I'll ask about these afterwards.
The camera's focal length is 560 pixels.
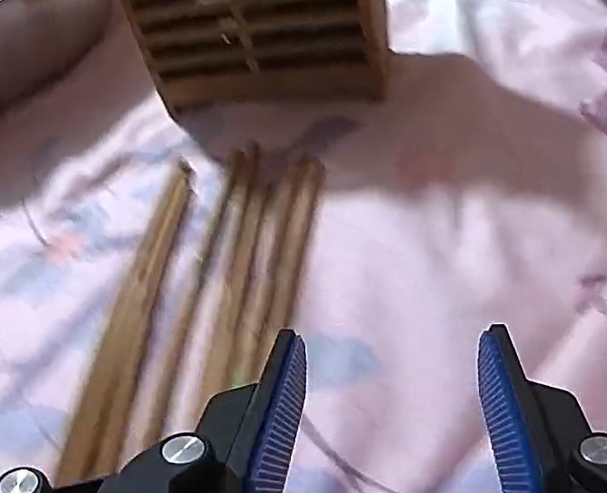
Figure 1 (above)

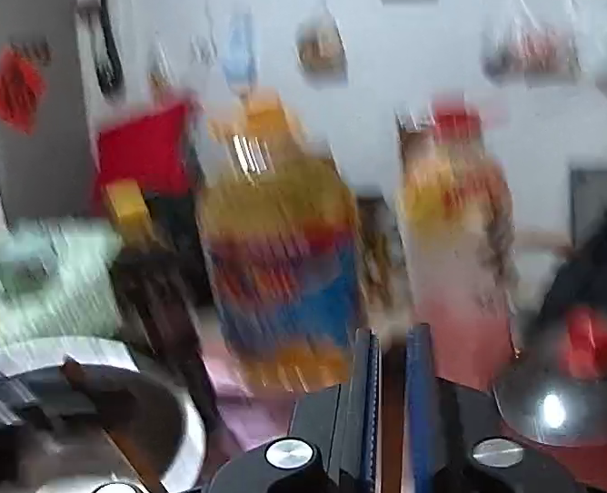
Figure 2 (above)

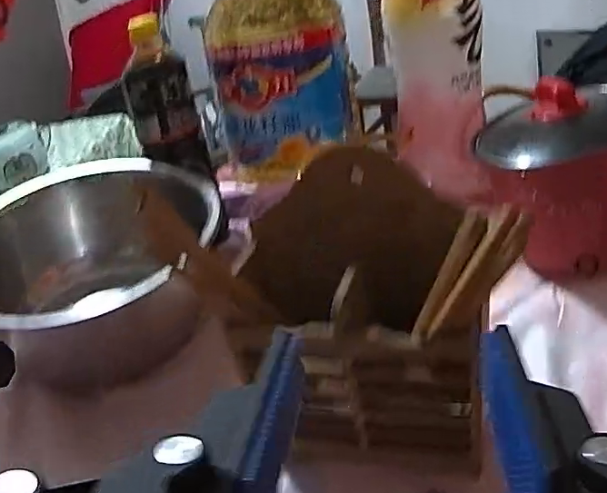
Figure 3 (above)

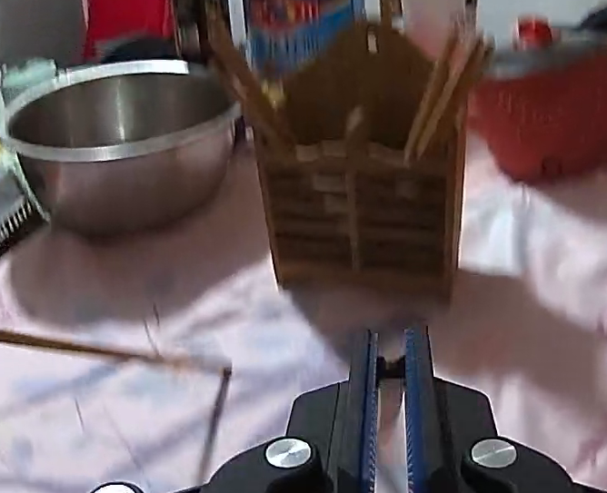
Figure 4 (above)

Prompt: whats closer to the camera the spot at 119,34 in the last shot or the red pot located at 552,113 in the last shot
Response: red pot located at 552,113 in the last shot

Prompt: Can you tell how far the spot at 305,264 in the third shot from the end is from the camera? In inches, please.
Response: 21.1

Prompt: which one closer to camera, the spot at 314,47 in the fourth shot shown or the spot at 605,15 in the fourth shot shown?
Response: spot at 314,47 in the fourth shot shown

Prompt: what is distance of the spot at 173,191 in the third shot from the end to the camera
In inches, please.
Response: 106.2

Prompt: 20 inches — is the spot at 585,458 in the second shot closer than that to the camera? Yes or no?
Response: yes

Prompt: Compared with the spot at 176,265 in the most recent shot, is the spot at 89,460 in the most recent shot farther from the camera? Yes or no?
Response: no

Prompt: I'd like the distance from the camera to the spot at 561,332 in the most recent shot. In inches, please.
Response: 14.3

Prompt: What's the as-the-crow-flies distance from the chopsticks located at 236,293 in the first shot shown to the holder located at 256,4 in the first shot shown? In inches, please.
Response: 5.9

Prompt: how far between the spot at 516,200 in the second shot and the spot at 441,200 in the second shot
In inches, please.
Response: 84.3

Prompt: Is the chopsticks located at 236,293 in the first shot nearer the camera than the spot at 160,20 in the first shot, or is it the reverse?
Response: chopsticks located at 236,293 in the first shot

